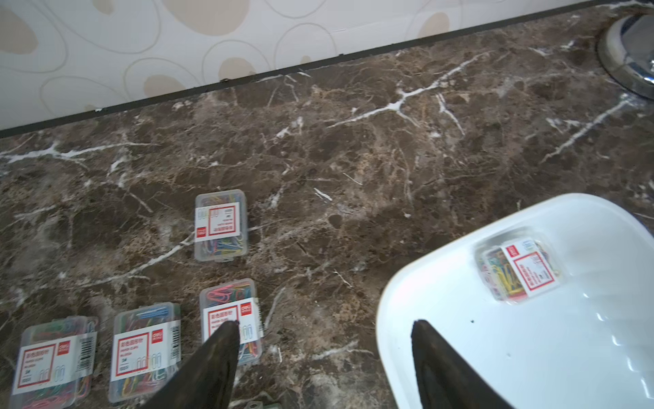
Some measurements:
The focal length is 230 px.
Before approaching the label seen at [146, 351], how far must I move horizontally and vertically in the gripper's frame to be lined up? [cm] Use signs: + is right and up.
-16.0, -11.6

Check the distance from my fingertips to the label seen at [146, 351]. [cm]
20.9

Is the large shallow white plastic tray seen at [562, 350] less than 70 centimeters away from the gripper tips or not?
Yes

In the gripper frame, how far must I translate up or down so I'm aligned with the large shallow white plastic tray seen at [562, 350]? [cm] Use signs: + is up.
-13.2

